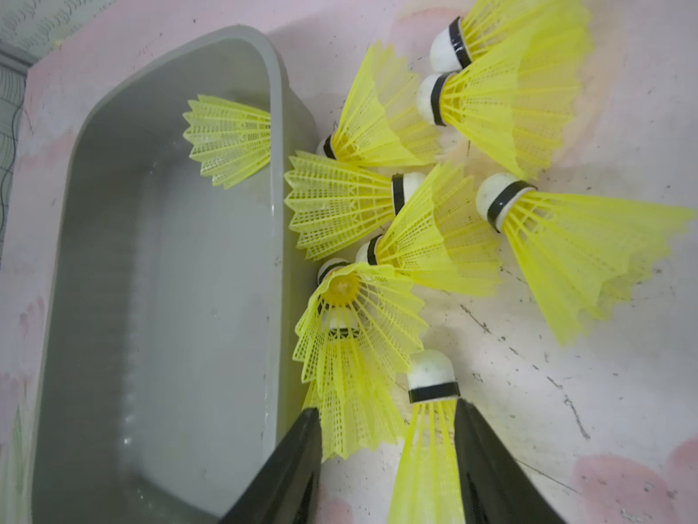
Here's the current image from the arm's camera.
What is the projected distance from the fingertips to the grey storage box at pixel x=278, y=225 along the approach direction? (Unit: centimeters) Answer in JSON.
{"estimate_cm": 7.8}
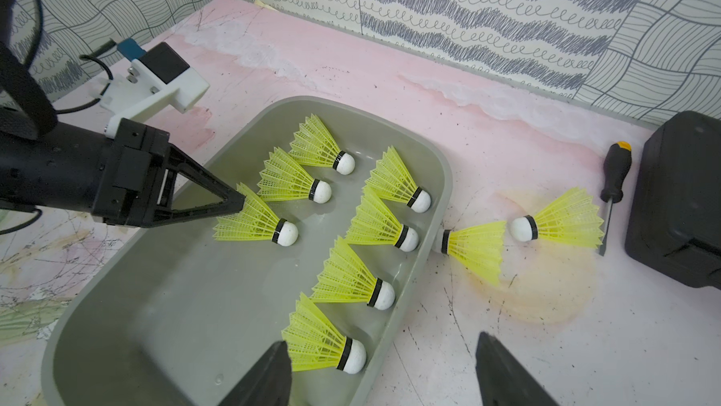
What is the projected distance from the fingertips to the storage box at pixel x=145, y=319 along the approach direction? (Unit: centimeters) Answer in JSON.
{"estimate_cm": 13.1}
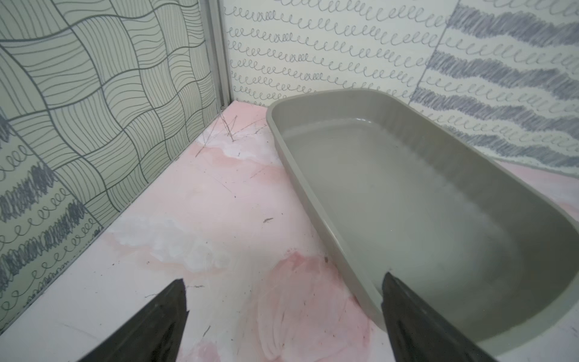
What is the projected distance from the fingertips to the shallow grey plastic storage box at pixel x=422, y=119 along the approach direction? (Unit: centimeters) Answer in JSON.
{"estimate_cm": 27.4}
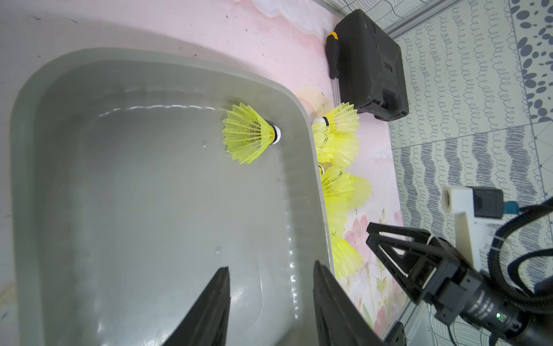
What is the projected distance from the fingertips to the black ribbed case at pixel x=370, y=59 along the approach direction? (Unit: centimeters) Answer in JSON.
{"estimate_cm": 38.8}
